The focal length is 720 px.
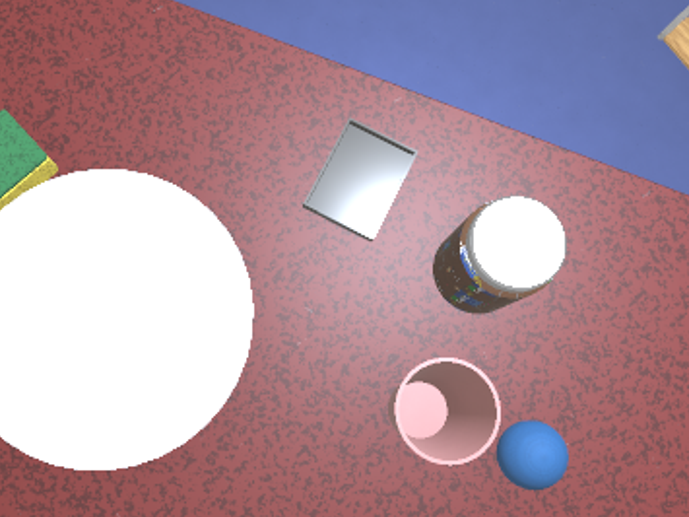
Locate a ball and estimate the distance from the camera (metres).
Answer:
(532, 455), 0.581 metres

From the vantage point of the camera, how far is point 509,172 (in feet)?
2.258

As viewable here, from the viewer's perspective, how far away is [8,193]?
0.606m

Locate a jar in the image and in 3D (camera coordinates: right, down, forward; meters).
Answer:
[499,255], at (0.113, -0.001, 0.545)

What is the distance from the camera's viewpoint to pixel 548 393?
0.649m

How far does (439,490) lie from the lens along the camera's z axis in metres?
0.622

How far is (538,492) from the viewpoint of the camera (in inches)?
24.82

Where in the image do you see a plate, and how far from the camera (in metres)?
(101, 319), 0.619 metres

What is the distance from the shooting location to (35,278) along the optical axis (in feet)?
2.035

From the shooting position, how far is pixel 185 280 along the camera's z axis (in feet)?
2.076

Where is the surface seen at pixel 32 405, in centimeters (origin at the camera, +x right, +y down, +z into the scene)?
(-27.0, 12.6, 59.2)

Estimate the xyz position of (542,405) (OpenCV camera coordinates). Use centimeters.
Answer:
(17.3, 13.0, 64.6)

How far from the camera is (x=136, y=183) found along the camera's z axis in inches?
24.95
